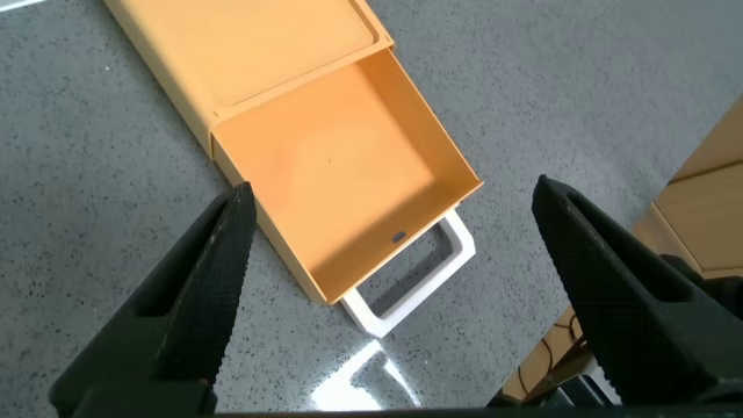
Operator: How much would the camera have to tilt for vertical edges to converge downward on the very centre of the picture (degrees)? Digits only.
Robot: 24
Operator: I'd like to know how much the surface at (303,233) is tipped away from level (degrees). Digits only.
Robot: 1
